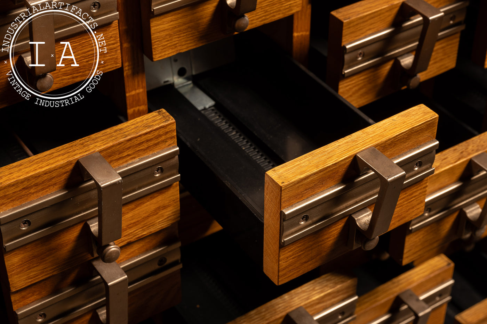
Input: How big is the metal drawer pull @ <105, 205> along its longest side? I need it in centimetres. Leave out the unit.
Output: 9.3
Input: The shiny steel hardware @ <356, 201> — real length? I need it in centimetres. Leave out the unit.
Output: 15.6
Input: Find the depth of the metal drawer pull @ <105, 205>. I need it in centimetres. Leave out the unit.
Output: 91.3
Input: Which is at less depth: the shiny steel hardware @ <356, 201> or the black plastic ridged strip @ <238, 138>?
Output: shiny steel hardware
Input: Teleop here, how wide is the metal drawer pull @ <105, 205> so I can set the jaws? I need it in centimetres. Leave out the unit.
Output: 1.9
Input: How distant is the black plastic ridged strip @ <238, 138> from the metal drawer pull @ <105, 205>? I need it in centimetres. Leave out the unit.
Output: 30.6
